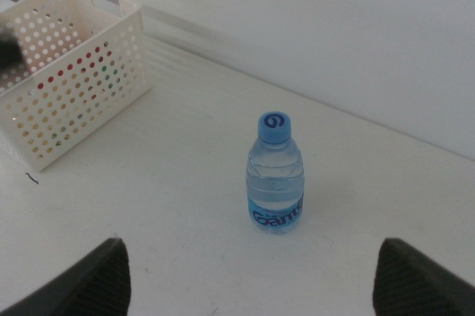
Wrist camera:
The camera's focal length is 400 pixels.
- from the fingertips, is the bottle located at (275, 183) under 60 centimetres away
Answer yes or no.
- yes
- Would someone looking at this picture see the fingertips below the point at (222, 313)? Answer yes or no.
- no
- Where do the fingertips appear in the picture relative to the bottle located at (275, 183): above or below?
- below
